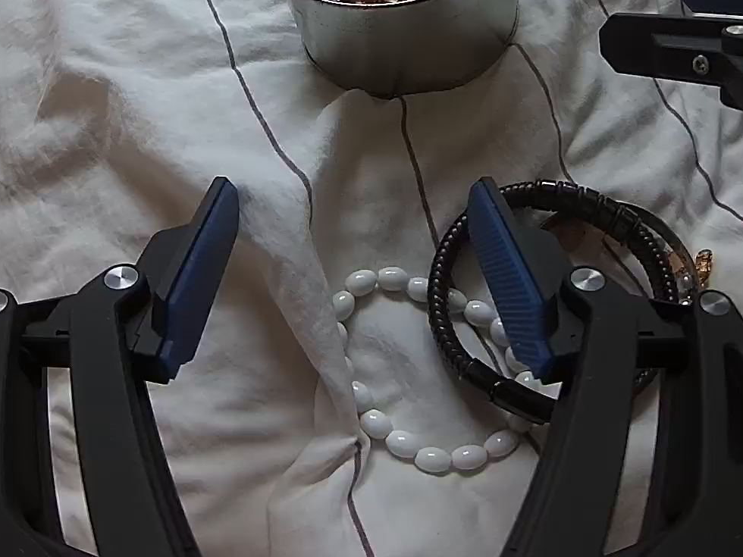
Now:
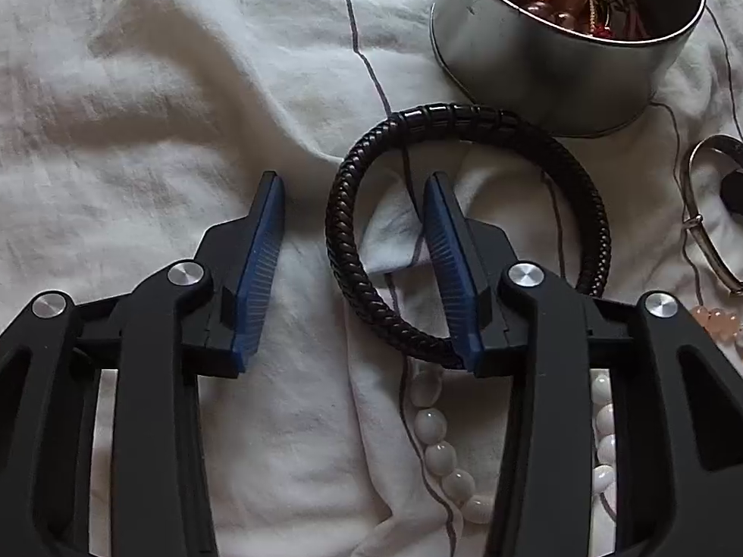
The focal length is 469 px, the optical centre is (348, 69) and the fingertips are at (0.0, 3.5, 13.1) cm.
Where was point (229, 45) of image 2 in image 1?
[124, 88]
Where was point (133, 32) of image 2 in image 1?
[62, 95]
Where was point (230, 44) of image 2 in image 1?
[124, 86]
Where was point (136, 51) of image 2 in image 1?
[67, 107]
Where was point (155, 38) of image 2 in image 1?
[76, 96]
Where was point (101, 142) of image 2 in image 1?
[55, 178]
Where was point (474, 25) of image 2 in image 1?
[313, 25]
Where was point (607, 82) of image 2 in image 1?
[442, 37]
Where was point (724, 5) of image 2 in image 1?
out of view
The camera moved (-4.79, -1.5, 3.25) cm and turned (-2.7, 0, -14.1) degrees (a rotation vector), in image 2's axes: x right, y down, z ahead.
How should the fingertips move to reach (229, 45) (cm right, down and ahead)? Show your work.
In image 1: (124, 88)
Lens distortion: too large to triangulate
Depth ≈ 12.6 cm
Right of the camera = (x - centre x) × depth / focal length = (229 - 348) × 12.6 / 469 = -3.2 cm
Down from the camera = (y - centre y) × depth / focal length = (45 - 69) × 12.6 / 469 = -0.6 cm
From the fingertips = (right, down, depth) - fingertips = (-3.2, -0.6, 12.6) - (0.0, 3.5, 13.1) = (-3.2, -4.1, -0.5) cm
Between the fingers? no
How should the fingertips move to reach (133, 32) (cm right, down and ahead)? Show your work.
In image 1: (62, 95)
Lens distortion: too large to triangulate
Depth ≈ 13.4 cm
Right of the camera ≈ -6.7 cm
Down from the camera ≈ -1.1 cm
From the fingertips = (right, down, depth) - fingertips = (-6.7, -1.1, 13.4) - (0.0, 3.5, 13.1) = (-6.7, -4.6, 0.3) cm
Between the fingers? no
